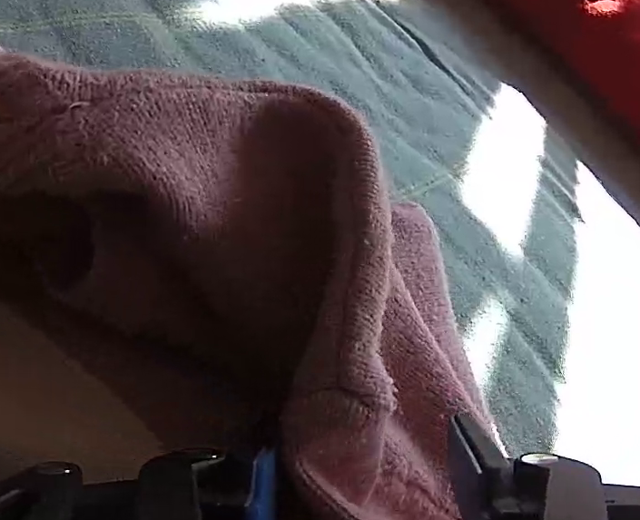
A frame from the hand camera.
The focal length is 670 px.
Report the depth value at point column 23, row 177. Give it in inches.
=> 4.8
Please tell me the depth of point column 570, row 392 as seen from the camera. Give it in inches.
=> 14.3
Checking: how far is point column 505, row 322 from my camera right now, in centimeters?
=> 36.6
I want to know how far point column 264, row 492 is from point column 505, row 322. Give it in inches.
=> 11.1
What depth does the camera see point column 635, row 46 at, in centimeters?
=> 62.7
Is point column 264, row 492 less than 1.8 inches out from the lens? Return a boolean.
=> false
